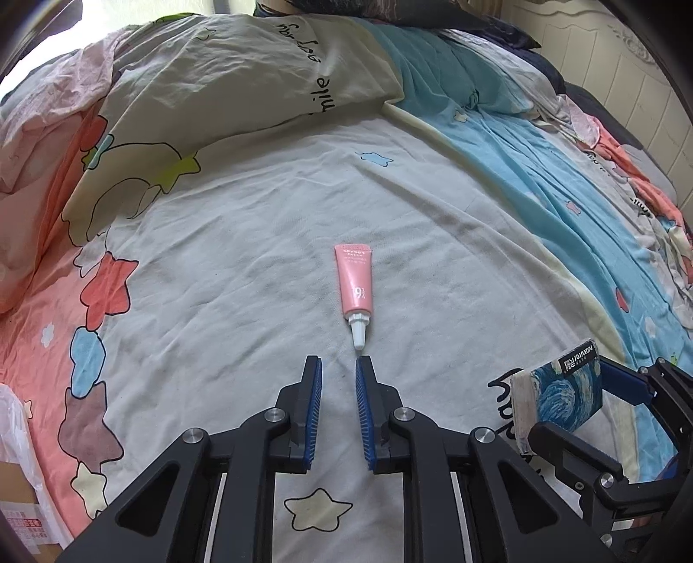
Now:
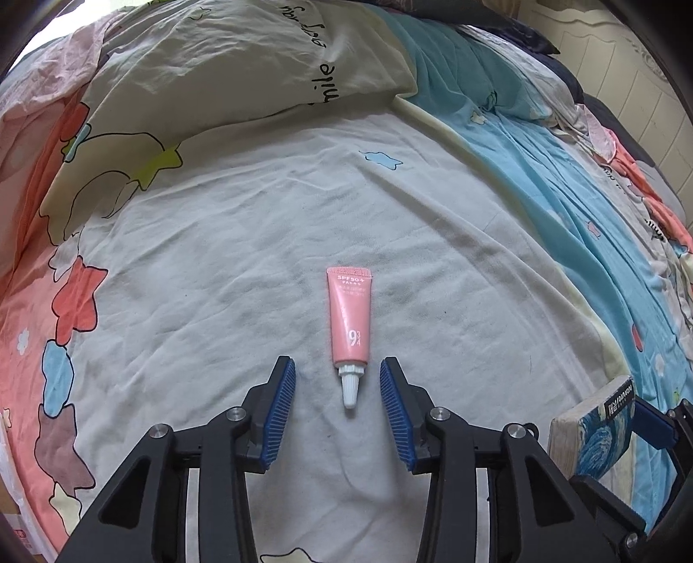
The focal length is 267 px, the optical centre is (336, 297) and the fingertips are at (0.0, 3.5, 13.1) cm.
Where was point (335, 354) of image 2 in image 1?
[345, 308]
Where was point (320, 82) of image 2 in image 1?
[318, 94]
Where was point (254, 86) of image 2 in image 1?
[260, 100]
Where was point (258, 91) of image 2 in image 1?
[264, 104]
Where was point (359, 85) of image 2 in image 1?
[352, 95]
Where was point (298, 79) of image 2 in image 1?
[298, 93]
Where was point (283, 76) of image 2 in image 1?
[284, 89]
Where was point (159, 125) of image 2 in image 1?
[176, 136]
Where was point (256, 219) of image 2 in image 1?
[272, 212]
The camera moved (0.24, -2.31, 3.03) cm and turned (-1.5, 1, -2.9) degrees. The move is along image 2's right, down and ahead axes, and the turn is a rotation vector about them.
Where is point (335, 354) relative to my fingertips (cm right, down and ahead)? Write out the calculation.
Match in image 1: (345, 308)
Lens distortion: small
Corrected for the turn = (345, 308) rotated by (1.5, -1, 2.9) degrees = (340, 301)
Disparity in y = 301 − 354 = -53 px
Pixels from centre = 301 − 297 = 4 px
Depth = (focal length × move down − pixels from centre × move ahead) ÷ disparity = (267 × (-2.31) − 4 × 3.03) ÷ (-53) = (-616.77 − 12.12) ÷ (-53) = -628.89 ÷ (-53) = 11.9 cm
Right of the camera = (x − centre x) × depth ÷ focal length = (335 − 336) × 11.9 ÷ 267 = 0.0 cm
Down from the camera = (y − centre y) × depth ÷ focal length = (354 − 297) × 11.9 ÷ 267 = 2.5 cm
Offset = (right, down, depth) − fingertips = (0.0, 2.5, 11.9) − (0.0, 3.5, 13.1) = (0.0, -1.0, -1.2) cm
Between the fingers? maybe
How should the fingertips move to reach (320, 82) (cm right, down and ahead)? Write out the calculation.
Match in image 1: (318, 94)
Lens distortion: too large to triangulate
Depth by eye ≈ 19.6 cm
Right of the camera ≈ -1.5 cm
Down from the camera ≈ -20.7 cm
Offset = (right, down, depth) − fingertips = (-1.5, -20.7, 19.6) − (0.0, 3.5, 13.1) = (-1.5, -24.2, 6.5) cm
Between the fingers? no
